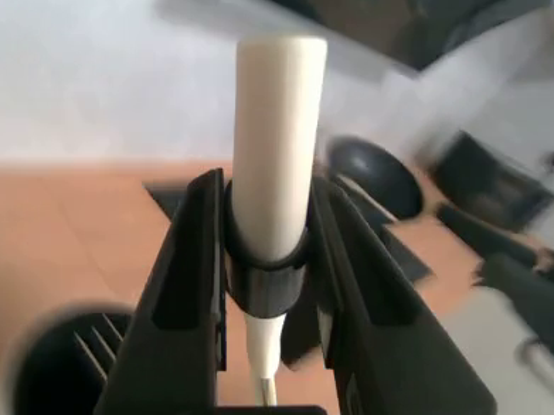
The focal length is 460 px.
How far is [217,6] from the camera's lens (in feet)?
2.496

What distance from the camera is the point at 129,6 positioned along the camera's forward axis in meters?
0.657

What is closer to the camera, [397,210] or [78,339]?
[78,339]

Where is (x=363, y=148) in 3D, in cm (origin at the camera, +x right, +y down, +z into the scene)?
(22.6, -16.0, 126.1)

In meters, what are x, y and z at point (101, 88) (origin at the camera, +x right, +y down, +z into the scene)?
(-0.289, -0.196, 0.732)

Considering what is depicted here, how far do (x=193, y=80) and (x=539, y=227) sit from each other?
1623 millimetres

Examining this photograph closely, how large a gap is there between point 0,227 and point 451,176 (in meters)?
1.618

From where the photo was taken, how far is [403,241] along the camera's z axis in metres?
1.288

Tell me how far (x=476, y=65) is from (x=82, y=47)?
4.533 feet

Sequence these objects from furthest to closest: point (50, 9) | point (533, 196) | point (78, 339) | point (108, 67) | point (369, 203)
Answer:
1. point (533, 196)
2. point (369, 203)
3. point (108, 67)
4. point (50, 9)
5. point (78, 339)

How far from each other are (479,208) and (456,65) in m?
0.526

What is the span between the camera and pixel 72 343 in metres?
0.303

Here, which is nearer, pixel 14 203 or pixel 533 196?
pixel 14 203

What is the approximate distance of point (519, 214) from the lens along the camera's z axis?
175.7cm

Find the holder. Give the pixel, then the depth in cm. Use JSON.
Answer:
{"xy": [63, 376], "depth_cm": 28.4}

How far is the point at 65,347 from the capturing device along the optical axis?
29.7 centimetres

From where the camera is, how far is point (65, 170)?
2.536 feet

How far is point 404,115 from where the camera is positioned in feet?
5.142

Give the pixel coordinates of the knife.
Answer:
(278, 106)

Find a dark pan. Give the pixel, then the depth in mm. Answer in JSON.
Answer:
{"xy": [374, 177], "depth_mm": 1275}
